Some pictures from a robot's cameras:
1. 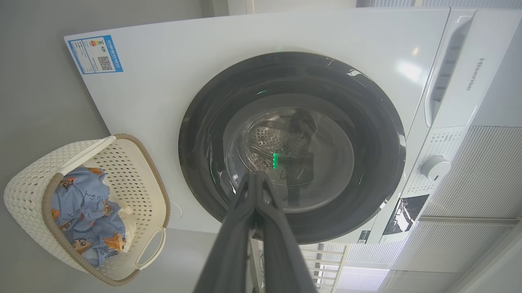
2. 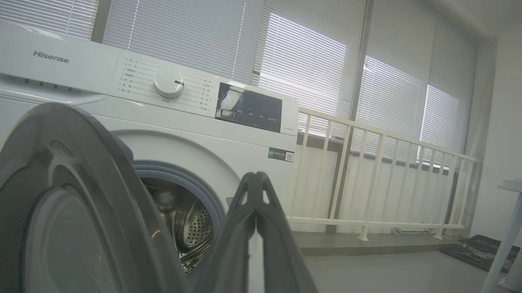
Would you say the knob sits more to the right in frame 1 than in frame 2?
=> yes
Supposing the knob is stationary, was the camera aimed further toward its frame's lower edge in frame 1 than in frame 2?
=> no
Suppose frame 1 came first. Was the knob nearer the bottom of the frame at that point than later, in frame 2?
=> yes
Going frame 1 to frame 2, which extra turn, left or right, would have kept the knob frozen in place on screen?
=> left
